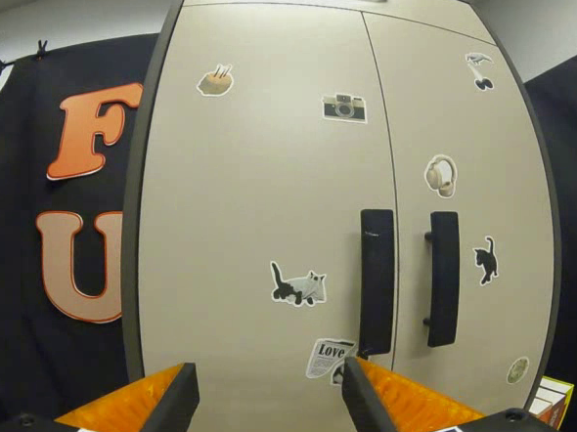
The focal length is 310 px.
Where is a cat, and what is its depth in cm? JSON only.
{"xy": [298, 289], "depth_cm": 28.9}
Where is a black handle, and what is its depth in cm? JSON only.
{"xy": [447, 265], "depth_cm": 25.9}
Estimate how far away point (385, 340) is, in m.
0.253
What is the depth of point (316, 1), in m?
0.352
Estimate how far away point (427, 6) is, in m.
0.352
